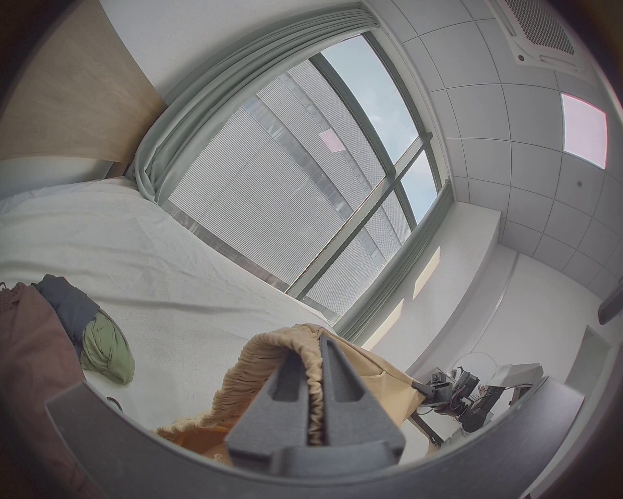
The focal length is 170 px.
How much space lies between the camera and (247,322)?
2.131ft

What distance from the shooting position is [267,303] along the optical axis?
96.9cm

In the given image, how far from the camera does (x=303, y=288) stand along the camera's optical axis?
5.018ft

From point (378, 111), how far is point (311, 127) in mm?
841

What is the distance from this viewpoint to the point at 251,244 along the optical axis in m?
1.295

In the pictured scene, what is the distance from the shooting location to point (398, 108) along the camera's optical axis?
145.7 centimetres

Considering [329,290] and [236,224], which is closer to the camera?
[236,224]

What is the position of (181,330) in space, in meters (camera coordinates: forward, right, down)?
(0.366, -0.356, 0.221)

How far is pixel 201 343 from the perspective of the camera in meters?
0.387

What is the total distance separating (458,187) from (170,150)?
3.313 meters

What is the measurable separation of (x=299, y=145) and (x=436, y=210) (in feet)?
6.690

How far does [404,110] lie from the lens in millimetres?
1501

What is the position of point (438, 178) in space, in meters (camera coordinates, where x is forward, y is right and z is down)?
(2.118, 1.995, -1.121)

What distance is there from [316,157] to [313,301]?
1.330 m

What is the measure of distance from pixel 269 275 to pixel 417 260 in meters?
1.990

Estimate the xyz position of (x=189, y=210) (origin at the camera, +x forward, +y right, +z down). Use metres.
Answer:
(0.986, -0.832, -0.269)

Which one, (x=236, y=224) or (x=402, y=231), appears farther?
(x=402, y=231)

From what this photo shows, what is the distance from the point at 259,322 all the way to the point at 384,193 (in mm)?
1576

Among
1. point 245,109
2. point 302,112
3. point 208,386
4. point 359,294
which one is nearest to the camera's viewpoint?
point 208,386

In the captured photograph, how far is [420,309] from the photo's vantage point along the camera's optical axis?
5.831 feet

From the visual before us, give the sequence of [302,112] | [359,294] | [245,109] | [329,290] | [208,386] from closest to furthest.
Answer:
1. [208,386]
2. [245,109]
3. [302,112]
4. [329,290]
5. [359,294]

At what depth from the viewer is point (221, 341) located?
450 mm

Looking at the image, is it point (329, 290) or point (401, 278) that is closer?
point (329, 290)
